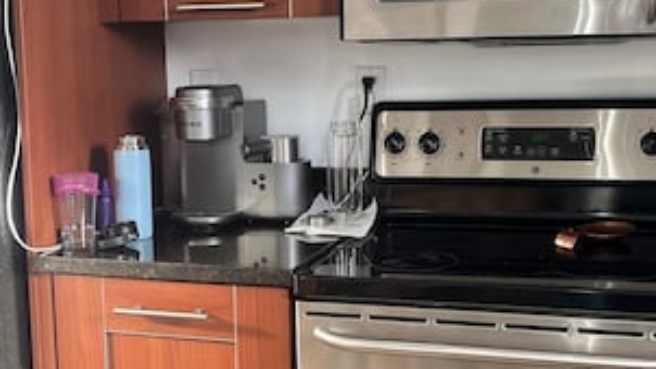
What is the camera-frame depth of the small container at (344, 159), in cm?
246.5
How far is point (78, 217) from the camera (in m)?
2.168
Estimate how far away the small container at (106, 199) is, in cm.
228.1
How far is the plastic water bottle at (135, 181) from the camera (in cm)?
228.7
